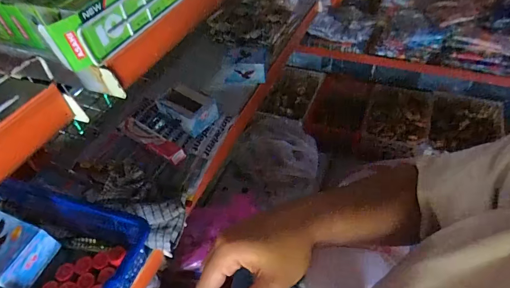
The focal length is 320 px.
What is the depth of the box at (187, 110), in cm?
67.5
